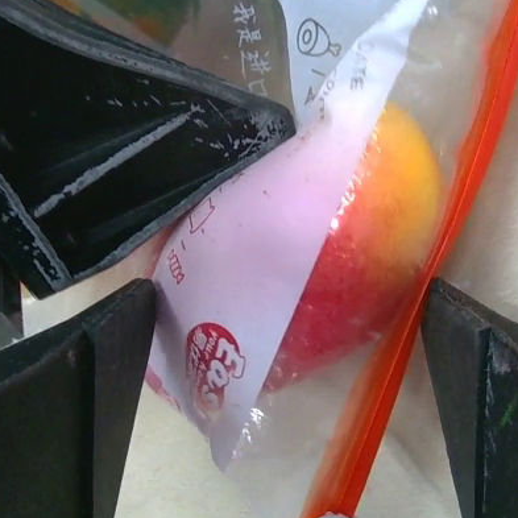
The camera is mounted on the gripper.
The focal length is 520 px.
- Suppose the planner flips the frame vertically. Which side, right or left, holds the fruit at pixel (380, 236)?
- right
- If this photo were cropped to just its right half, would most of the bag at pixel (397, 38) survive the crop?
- yes
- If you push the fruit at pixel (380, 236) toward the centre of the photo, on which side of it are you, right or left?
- right
